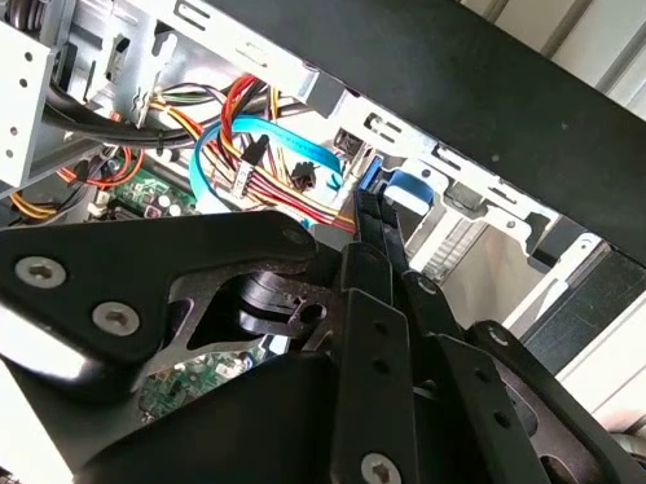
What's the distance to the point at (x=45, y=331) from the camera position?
~6.6 cm
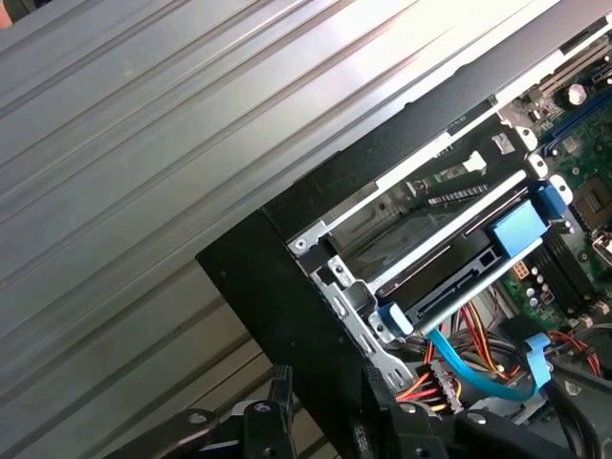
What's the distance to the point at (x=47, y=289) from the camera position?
~31.9 cm
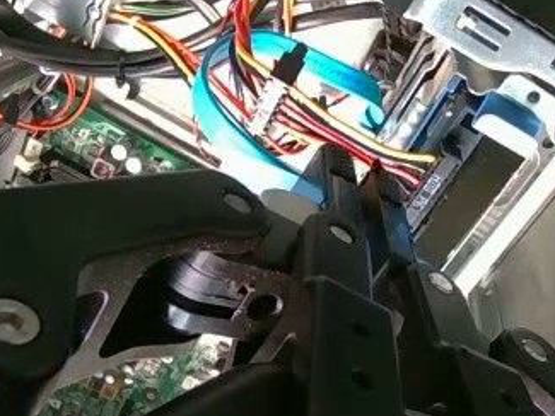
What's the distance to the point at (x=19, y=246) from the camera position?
~8.2 cm
